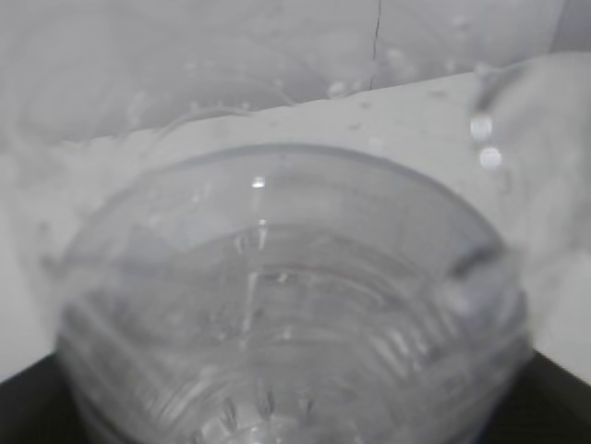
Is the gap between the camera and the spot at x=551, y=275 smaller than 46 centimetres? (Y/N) Y
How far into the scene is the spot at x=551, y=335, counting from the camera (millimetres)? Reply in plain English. The spot at x=551, y=335 appears at a camera distance of 195 millimetres.
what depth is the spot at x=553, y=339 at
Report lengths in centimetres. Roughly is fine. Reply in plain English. Along the camera's viewing axis, the spot at x=553, y=339 is 19 centimetres out.
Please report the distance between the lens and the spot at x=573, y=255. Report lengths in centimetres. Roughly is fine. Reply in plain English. The distance from the camera to the spot at x=573, y=255 is 25 centimetres.
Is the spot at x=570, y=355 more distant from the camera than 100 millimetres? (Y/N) Y
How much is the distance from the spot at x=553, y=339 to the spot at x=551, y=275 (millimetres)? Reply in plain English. As the crow flies, the spot at x=553, y=339 to the spot at x=551, y=275 is 51 millimetres.
